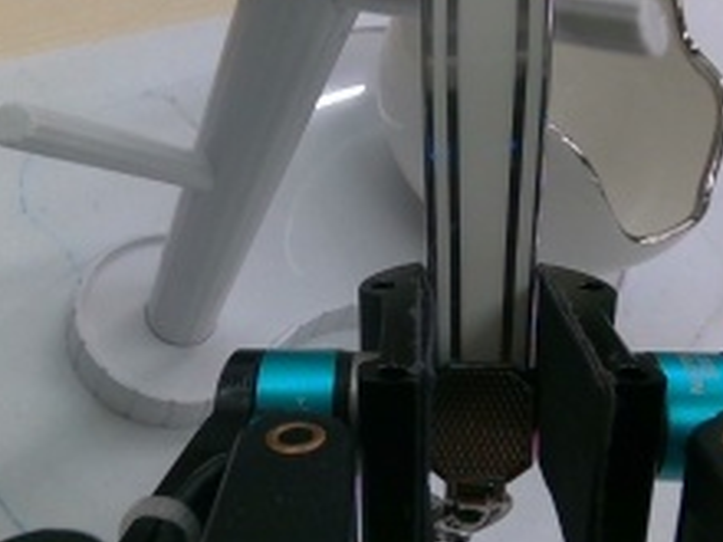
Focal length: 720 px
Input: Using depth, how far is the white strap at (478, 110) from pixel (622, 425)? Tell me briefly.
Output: ~1.5in
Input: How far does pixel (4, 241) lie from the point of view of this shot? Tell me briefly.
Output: Roughly 8.5in from the viewpoint.
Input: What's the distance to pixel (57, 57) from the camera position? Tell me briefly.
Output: Somewhere near 10.3in.
